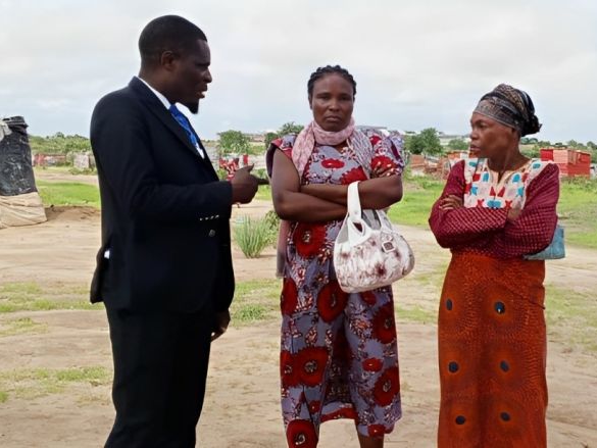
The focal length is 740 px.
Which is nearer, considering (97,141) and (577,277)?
(97,141)

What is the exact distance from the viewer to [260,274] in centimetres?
1031

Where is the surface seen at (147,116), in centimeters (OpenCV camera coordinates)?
(-47, -34, 232)

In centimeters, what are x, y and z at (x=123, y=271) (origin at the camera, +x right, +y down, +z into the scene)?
(-54, 15, 231)

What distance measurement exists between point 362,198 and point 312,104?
1.54ft

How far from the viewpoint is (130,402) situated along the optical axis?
235 cm

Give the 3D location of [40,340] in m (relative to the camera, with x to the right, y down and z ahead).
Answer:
(-2.15, 0.97, 6.17)

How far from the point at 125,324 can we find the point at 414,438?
6.73 feet

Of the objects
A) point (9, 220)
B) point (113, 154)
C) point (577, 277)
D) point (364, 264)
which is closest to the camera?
point (113, 154)

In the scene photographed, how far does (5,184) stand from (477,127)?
15.6m

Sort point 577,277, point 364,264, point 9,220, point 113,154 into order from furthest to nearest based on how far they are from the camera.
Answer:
point 9,220 → point 577,277 → point 364,264 → point 113,154

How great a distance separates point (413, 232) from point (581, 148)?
63.4m

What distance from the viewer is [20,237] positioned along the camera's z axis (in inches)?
592

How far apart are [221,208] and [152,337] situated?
0.46 meters

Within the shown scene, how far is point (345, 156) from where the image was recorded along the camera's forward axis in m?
3.08

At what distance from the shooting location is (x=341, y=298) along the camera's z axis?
3064 mm

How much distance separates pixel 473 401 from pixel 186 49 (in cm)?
181

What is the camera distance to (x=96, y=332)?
664 cm

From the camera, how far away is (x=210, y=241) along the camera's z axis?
2.44 m

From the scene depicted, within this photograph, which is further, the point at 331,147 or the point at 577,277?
the point at 577,277

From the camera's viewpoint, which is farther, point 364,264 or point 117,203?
point 364,264

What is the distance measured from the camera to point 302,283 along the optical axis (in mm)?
3023

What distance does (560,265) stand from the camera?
36.1 ft
